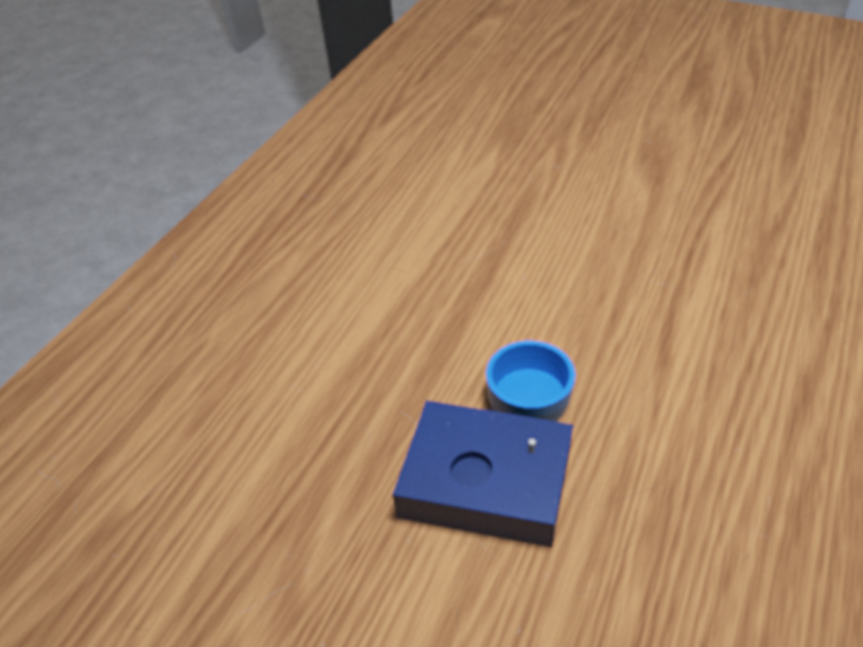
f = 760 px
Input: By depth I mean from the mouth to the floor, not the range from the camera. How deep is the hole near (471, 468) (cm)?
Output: Around 0.8 centimetres
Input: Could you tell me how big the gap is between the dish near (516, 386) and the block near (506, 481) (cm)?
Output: Around 0.9 centimetres
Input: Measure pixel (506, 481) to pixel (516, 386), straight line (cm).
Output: Around 11.4 centimetres
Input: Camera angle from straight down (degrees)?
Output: Around 45 degrees
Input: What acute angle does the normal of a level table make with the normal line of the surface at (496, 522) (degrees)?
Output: Around 89 degrees
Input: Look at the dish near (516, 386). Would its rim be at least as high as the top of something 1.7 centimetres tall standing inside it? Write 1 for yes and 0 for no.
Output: 1
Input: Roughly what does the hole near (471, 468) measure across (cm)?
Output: Around 3.0 centimetres
